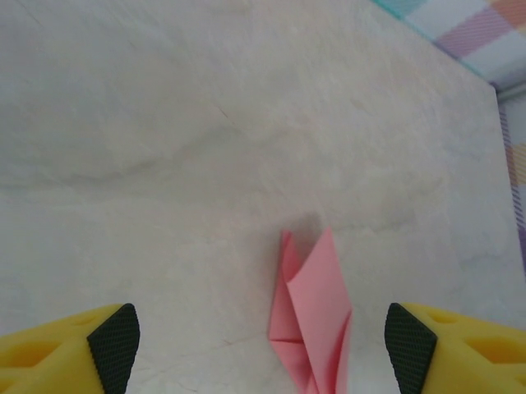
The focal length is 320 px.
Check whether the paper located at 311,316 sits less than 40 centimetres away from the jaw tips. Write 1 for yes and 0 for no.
1
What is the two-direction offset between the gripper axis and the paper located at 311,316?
right 4.4 centimetres / down 13.7 centimetres
